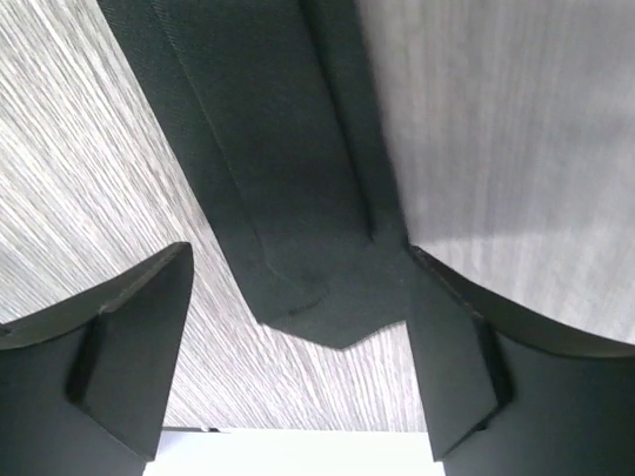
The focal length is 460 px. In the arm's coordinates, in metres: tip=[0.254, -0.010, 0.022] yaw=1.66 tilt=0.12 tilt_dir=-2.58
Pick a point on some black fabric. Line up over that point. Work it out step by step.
Black fabric: at (231, 9)
Going straight down, the gripper lands at: (295, 228)
Gap right in the picture ~ -0.015 m
Gap up in the picture ~ 0.074 m
Picture right, in the arm's axes = (cos(yaw), sin(yaw)) = (cos(1.66), sin(1.66)) = (-0.089, 0.996)
Picture up, in the arm's axes = (-sin(yaw), cos(yaw)) = (-0.996, -0.089)
Move = gap right * picture right + gap up * picture up = -0.015 * (-0.089, 0.996) + 0.074 * (-0.996, -0.089) = (-0.072, -0.022) m
New position = tip + move = (0.254, -0.010) + (-0.072, -0.022) = (0.182, -0.032) m
Distance to move = sqrt((-0.072)**2 + (-0.022)**2) = 0.075 m
Lined up before the move (within 0.02 m)? 0.075 >= 0.02, so no
